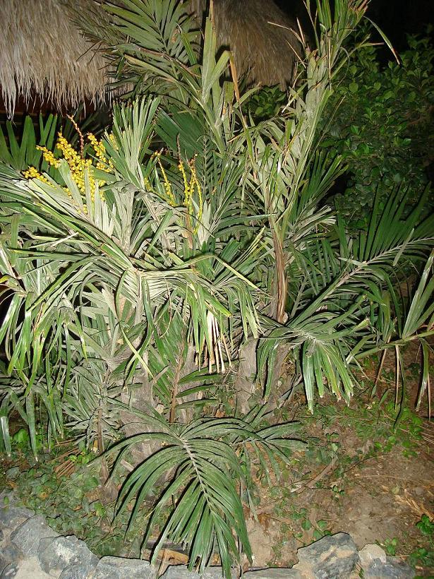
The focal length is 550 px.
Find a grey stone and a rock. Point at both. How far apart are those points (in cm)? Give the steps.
Grey stone: at (64, 553), depth ≈ 202.7 cm
Rock: at (32, 534), depth ≈ 213.4 cm
Difference across the image ≈ 15.6 cm
Depth difference = 213.4 - 202.7 = 10.7 cm
Distance = sqrt(difference across the image^2 + depth difference^2) = sqrt(15.6^2 + 10.7^2) = 18.9 cm
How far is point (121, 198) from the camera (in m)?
1.735
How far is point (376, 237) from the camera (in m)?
2.022
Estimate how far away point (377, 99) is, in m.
2.456
